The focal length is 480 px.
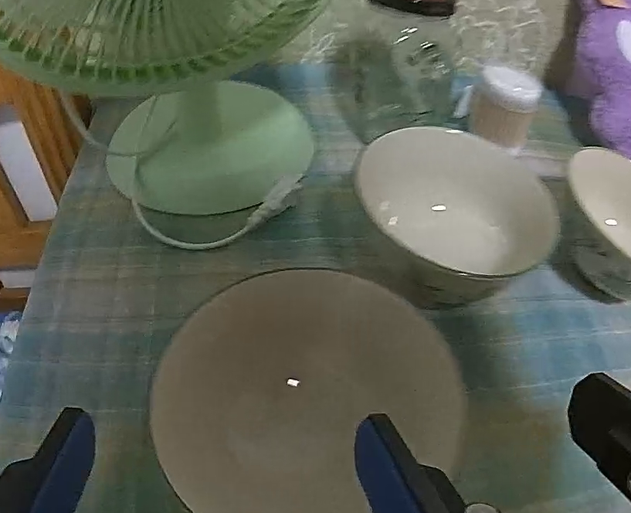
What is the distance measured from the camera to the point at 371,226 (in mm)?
250

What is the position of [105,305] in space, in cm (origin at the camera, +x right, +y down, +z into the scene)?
(-13.2, 3.0, 27.8)

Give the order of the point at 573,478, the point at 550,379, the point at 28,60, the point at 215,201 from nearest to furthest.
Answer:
the point at 28,60, the point at 573,478, the point at 550,379, the point at 215,201

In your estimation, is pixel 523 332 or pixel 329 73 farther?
pixel 329 73

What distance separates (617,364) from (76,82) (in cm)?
38.0

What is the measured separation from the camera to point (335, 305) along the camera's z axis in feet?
0.71

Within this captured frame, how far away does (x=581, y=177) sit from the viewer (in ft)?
1.02

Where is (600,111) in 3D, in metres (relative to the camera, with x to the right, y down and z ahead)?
(0.299, -0.149, 0.410)

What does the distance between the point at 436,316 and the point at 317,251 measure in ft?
0.30

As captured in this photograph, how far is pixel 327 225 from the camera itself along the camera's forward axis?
1.109 ft

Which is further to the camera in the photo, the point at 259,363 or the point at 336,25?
the point at 336,25

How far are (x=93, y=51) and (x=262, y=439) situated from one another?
19.9cm

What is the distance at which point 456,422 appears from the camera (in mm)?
175

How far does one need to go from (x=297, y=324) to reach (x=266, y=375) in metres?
0.03

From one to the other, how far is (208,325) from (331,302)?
0.06 m

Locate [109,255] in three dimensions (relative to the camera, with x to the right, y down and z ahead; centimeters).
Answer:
(-14.1, -0.2, 30.5)

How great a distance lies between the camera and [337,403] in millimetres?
217

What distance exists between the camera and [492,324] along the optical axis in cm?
29.3

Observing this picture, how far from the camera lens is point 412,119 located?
0.37 metres

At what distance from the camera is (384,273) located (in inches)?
12.32

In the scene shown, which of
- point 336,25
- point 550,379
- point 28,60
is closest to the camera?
point 28,60

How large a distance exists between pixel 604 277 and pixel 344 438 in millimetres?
210

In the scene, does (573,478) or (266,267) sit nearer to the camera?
(573,478)
